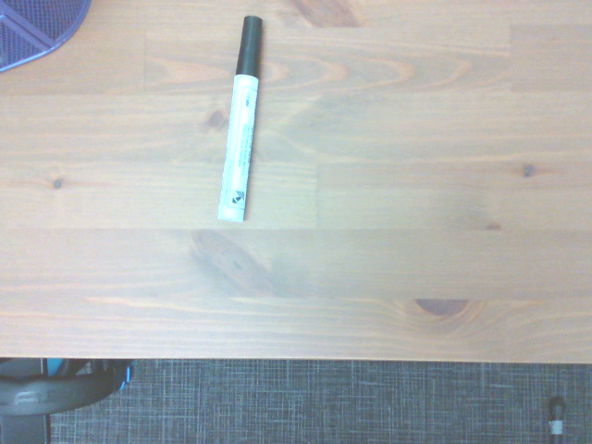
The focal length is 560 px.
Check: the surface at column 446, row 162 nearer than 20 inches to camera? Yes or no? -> Yes.
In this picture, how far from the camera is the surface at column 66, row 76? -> Roughly 15.0 inches.
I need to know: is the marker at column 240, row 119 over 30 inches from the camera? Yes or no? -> No.
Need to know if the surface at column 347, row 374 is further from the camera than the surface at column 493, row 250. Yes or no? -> Yes.
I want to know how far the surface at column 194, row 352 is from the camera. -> Roughly 14.8 inches.
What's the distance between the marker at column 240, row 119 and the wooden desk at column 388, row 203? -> Roughly 4.4 inches.
